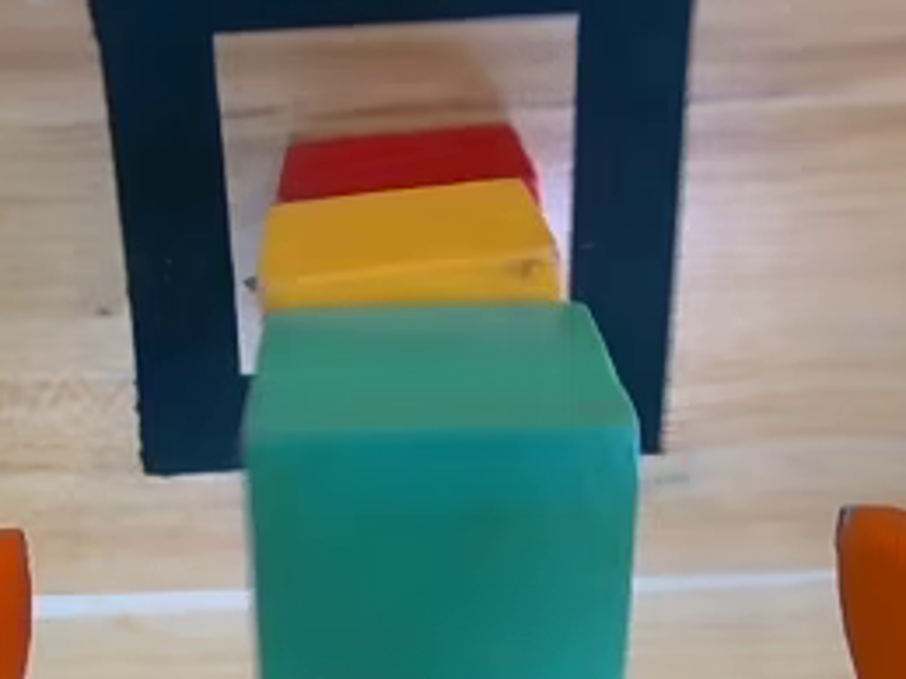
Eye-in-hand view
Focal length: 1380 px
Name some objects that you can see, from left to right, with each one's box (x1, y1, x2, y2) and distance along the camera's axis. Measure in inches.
1. yellow cube: [259, 178, 563, 312], 7.1 in
2. red cube: [276, 122, 539, 203], 9.3 in

